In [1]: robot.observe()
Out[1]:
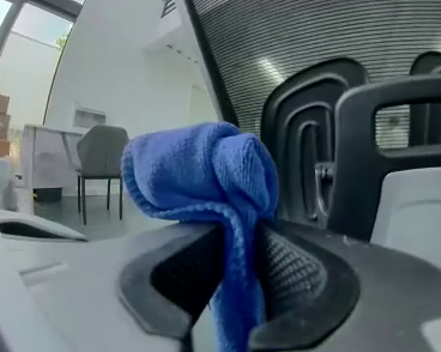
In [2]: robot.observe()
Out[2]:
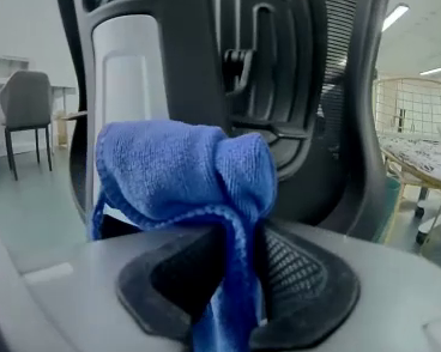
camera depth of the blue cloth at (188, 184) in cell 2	91 millimetres.
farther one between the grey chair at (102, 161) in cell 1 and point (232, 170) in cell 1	The grey chair at (102, 161) in cell 1.
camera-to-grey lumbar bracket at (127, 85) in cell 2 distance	109 millimetres.
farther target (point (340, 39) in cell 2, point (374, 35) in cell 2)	Point (340, 39) in cell 2.
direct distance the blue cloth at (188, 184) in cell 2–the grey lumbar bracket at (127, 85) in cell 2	83 millimetres.
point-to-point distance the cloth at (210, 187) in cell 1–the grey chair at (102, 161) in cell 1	1602 millimetres.
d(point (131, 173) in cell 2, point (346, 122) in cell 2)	188 millimetres.
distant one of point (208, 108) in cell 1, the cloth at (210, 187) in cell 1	Point (208, 108) in cell 1.
